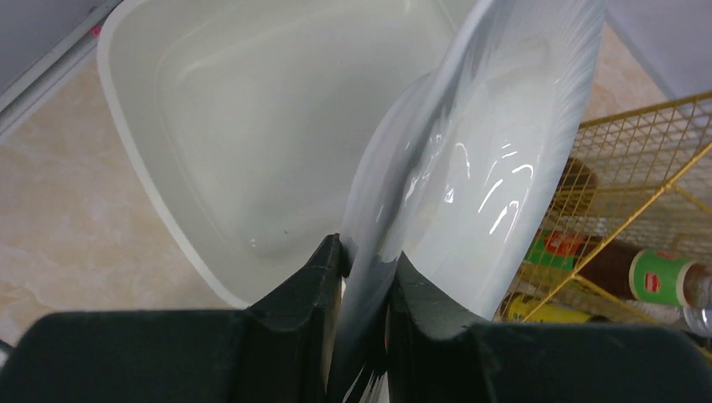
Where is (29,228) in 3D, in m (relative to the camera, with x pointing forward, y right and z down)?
(0.314, -0.291, 0.024)

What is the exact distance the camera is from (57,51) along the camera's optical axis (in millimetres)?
328

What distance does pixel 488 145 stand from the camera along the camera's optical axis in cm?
19.0

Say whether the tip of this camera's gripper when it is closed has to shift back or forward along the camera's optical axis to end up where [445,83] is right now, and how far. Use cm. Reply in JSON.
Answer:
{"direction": "back", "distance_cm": 5.5}

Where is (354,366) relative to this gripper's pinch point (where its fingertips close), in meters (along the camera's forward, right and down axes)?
(-0.045, -0.002, 0.028)

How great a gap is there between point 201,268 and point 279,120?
6.59 inches

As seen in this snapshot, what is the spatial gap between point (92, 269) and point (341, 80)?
299mm

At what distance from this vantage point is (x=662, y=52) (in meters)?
0.497

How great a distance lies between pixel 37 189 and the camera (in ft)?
1.035

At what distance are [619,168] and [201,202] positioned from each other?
0.382 m

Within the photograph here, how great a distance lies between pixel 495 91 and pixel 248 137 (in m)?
0.259

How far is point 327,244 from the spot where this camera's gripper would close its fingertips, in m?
0.020

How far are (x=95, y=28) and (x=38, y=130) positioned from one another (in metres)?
0.108

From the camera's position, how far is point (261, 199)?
14.29 inches

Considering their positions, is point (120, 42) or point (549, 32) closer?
point (549, 32)

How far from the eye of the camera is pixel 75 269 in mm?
323

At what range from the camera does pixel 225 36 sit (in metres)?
0.334

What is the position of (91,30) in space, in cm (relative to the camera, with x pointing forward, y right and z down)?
(33.8, -25.5, -16.1)

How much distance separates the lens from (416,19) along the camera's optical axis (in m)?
0.405

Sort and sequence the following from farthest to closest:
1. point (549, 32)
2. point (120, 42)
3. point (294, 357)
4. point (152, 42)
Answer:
point (152, 42), point (120, 42), point (549, 32), point (294, 357)

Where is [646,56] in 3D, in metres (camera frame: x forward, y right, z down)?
(0.501, 0.397, -0.203)

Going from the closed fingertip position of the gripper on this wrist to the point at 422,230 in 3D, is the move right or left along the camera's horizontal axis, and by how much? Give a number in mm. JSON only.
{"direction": "right", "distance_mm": 30}

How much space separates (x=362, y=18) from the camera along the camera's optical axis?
0.388m

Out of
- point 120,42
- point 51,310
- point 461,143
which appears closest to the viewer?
point 461,143

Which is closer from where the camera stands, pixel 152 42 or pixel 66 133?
pixel 152 42

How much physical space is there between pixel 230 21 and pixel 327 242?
0.277 metres

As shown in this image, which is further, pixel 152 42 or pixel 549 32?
pixel 152 42
